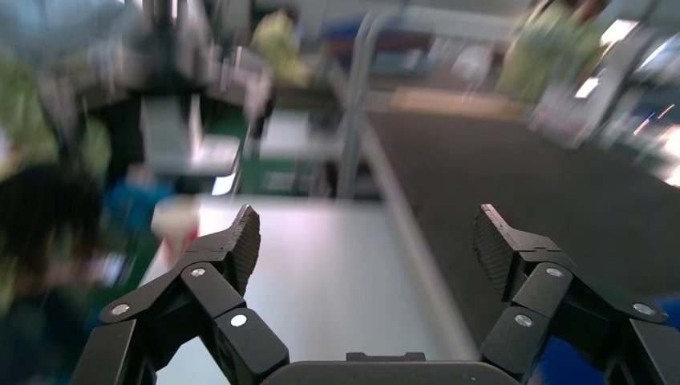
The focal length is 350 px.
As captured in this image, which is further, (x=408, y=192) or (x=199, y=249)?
(x=408, y=192)

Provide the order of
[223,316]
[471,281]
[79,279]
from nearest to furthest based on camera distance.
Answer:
[223,316] → [471,281] → [79,279]

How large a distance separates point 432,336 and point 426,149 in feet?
1.25

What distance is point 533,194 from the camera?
0.62 m

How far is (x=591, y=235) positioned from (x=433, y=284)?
11.33 inches

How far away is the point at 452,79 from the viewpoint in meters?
1.46

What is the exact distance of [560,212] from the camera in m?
0.57

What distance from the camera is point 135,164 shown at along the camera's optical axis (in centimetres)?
171.6

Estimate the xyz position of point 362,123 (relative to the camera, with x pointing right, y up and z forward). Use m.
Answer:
(0.052, 0.190, 0.916)

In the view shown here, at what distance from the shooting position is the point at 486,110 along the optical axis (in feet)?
3.52

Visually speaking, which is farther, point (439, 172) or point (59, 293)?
point (59, 293)

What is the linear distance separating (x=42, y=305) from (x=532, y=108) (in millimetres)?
1766

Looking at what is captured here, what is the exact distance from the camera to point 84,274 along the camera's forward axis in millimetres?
1050

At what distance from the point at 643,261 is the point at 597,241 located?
2.19 inches

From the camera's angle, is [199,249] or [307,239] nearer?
[199,249]

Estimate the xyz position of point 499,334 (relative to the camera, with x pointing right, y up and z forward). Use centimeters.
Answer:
(3.5, -3.1, 7.8)

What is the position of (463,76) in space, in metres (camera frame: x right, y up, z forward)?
(0.532, 0.525, 1.526)

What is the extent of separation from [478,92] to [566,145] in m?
0.51

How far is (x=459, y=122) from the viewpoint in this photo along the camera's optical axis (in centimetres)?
95.0

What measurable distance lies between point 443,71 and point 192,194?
63.51 inches

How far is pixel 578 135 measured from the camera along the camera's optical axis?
0.91 m

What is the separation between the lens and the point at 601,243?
50.1cm

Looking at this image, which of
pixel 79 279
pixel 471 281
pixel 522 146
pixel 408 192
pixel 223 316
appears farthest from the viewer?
pixel 79 279
